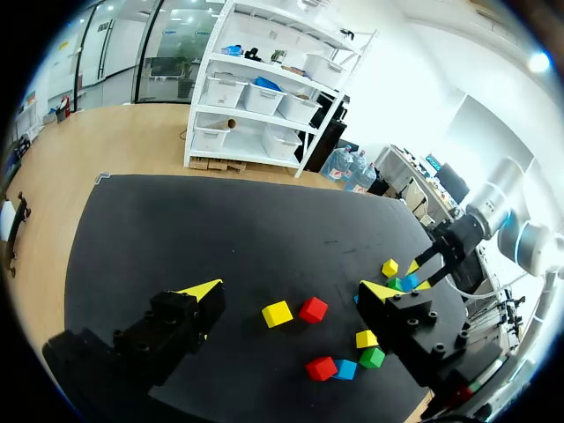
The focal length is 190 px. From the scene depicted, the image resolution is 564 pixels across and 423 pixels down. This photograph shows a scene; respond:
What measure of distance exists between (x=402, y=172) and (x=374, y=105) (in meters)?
1.36

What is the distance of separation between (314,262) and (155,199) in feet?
1.10

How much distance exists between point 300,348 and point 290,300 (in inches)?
3.33

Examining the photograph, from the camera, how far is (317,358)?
225 mm

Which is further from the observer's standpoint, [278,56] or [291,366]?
[278,56]

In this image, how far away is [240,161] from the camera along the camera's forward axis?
65.72 inches

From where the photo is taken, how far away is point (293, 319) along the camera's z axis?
26.0 centimetres

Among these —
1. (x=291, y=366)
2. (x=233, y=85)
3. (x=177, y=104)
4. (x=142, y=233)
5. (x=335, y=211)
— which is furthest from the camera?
(x=177, y=104)

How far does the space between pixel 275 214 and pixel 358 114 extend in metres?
2.46

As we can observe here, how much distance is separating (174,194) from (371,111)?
272.2cm

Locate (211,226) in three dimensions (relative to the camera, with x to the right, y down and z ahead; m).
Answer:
(-0.141, 0.019, 0.312)

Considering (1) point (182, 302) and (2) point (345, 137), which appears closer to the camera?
(1) point (182, 302)

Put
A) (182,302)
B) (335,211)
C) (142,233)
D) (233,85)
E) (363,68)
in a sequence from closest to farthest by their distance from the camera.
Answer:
(182,302) < (142,233) < (335,211) < (233,85) < (363,68)

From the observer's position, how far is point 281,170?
1948mm

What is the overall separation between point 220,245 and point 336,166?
204.4 cm

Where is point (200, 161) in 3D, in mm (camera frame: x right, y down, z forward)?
(-788, -471, 1442)

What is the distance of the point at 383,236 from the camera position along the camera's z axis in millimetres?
528

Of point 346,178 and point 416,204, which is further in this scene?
point 346,178

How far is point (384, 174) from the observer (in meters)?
3.02

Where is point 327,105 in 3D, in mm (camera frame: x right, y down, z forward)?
(373, -1115, 1616)

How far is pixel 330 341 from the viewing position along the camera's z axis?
0.830 ft

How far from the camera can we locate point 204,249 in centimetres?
27.8

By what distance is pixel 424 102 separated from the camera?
210.1 cm
